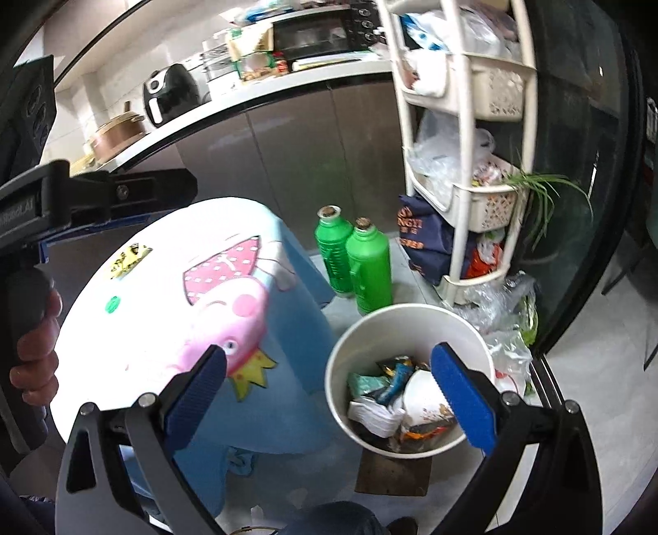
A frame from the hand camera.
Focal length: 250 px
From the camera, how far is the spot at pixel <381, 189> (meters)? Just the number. 0.997
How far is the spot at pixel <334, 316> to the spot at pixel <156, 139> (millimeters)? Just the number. 1004
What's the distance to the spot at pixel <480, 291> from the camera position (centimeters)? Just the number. 59.6
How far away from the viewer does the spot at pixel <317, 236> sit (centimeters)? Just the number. 82.8
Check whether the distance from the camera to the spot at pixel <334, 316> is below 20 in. no
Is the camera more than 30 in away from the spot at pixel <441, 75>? no
